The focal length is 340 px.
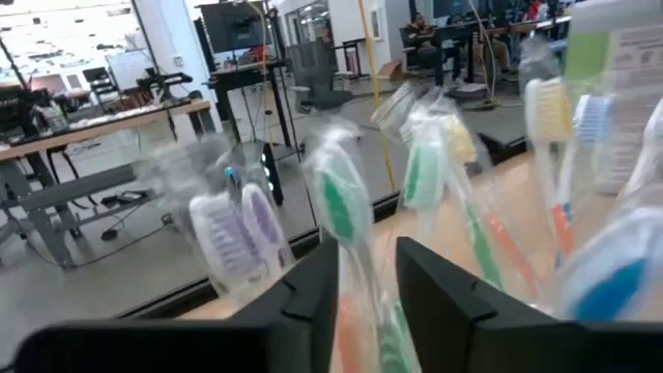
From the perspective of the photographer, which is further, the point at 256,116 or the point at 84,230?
the point at 256,116

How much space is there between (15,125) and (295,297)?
2.799 meters

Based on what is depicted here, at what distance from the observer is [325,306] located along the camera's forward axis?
73mm

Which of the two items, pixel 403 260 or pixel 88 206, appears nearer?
pixel 403 260

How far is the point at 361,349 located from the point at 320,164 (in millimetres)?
86

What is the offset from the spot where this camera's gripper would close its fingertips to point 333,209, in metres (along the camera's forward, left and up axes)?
(0.037, 0.011, 0.010)

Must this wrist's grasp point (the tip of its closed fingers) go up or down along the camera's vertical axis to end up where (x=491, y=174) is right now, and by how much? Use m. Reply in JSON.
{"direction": "up", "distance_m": 0.041}

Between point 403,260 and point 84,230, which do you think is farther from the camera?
point 84,230

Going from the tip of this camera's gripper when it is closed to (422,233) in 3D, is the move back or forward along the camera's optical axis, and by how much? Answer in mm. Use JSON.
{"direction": "forward", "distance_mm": 48}

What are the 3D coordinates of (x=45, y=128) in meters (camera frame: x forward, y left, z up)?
(2.068, 1.804, 0.379)

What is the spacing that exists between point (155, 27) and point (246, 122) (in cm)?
154.5

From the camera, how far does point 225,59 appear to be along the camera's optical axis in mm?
2843

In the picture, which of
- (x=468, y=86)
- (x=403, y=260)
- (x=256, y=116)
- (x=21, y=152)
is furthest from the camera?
(x=468, y=86)

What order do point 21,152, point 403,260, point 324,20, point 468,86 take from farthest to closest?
1. point 324,20
2. point 468,86
3. point 21,152
4. point 403,260

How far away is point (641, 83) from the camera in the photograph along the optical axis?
0.337 meters

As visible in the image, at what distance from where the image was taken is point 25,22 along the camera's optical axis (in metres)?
2.885

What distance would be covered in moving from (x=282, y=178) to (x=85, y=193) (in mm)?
1433

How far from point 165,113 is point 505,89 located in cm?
400.9

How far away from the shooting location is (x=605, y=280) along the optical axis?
2.78 inches

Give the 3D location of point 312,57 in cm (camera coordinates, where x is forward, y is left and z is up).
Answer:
(342.1, 22.4, 135.1)

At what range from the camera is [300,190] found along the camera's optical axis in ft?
8.794

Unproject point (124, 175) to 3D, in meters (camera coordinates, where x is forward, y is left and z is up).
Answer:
(2.188, 1.377, 0.093)

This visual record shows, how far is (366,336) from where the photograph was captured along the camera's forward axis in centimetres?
15.3

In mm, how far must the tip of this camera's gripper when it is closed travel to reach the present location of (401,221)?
317

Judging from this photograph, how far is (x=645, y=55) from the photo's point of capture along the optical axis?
1.072 ft

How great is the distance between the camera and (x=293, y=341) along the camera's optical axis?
4.7cm

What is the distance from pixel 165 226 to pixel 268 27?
178.2 centimetres
